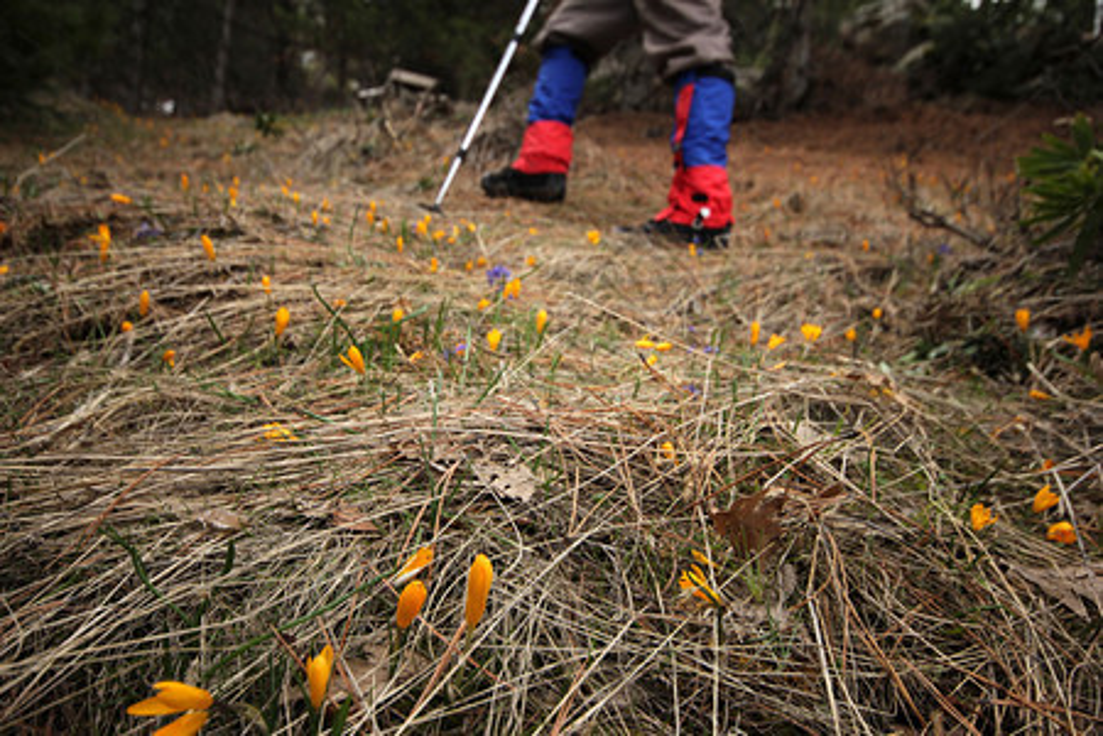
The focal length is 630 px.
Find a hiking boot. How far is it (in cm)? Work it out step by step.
Position in the image: (687, 234)
Edges: (640, 229), (726, 239)
Size in pixels = sqrt((726 - 640)**2 + (239 - 229)**2) = 87 px
Real size ~ 19.2 cm
Depth = focal length * real size / size in pixels = 630 * 19.2 / 87 = 139.0 cm
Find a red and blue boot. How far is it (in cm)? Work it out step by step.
Position in the image: (699, 160)
Edges: (692, 241), (707, 69)
Size in pixels = sqrt((707 - 692)**2 + (241 - 69)**2) = 173 px
Real size ~ 36.8 cm
Depth = focal length * real size / size in pixels = 630 * 36.8 / 173 = 134.0 cm
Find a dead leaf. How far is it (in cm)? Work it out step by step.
Position in the image: (751, 521)
Edges: (726, 538), (783, 501)
Size in pixels = sqrt((783 - 726)**2 + (538 - 501)**2) = 68 px
Real size ~ 5.2 cm
Depth = focal length * real size / size in pixels = 630 * 5.2 / 68 = 48.2 cm
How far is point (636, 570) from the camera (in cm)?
49.8
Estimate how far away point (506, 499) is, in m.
0.518
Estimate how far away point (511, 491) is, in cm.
51.6
